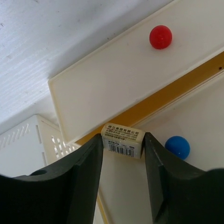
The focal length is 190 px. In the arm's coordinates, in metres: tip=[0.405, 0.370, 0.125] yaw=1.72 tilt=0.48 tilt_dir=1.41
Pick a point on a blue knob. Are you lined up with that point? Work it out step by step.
Blue knob: pixel (177, 147)
Where the gripper would land: (123, 137)
Error right in the picture ≈ 0.031 m
Error up in the picture ≈ 0.005 m (measured parallel to the ground, though from here the point appears below the landing spot)
Picture right, in the arm's axes = (cos(yaw), sin(yaw)) = (cos(1.72), sin(1.72)) = (-0.149, 0.989)
Picture up, in the arm's axes = (-sin(yaw), cos(yaw)) = (-0.989, -0.149)
Move = error right * picture right + error up * picture up = 0.031 * (-0.149, 0.989) + 0.005 * (-0.989, -0.149) = (-0.010, 0.030) m
Goal = tip + move = (0.405, 0.370) + (-0.010, 0.030) = (0.395, 0.400) m
Distance to move = sqrt((-0.010)^2 + 0.030^2) = 0.032 m
Lined up (within 0.02 m)? 0.032 >= 0.02, so no
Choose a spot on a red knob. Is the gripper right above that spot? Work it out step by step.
Red knob: pixel (160, 36)
Where the gripper would land: (123, 137)
Error right in the picture ≈ 0.058 m
Error up in the picture ≈ 0.043 m
Picture right, in the arm's axes = (cos(yaw), sin(yaw)) = (cos(1.72), sin(1.72)) = (-0.149, 0.989)
Picture up, in the arm's axes = (-sin(yaw), cos(yaw)) = (-0.989, -0.149)
Move = error right * picture right + error up * picture up = 0.058 * (-0.149, 0.989) + 0.043 * (-0.989, -0.149) = (-0.051, 0.051) m
Goal = tip + move = (0.405, 0.370) + (-0.051, 0.051) = (0.354, 0.421) m
Distance to move = sqrt((-0.051)^2 + 0.051^2) = 0.072 m
Lined up (within 0.02 m)? 0.072 >= 0.02, so no
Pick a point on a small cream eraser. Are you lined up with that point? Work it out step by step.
Small cream eraser: pixel (122, 140)
Where the gripper would land: (123, 137)
Error right in the picture ≈ -0.004 m
Error up in the picture ≈ 0.015 m
Picture right, in the arm's axes = (cos(yaw), sin(yaw)) = (cos(1.72), sin(1.72)) = (-0.149, 0.989)
Picture up, in the arm's axes = (-sin(yaw), cos(yaw)) = (-0.989, -0.149)
Move = error right * picture right + error up * picture up = -0.004 * (-0.149, 0.989) + 0.015 * (-0.989, -0.149) = (-0.014, -0.006) m
Goal = tip + move = (0.405, 0.370) + (-0.014, -0.006) = (0.391, 0.364) m
Distance to move = sqrt((-0.014)^2 + (-0.006)^2) = 0.015 m
Lined up (within 0.02 m)? 0.015 < 0.02, so yes
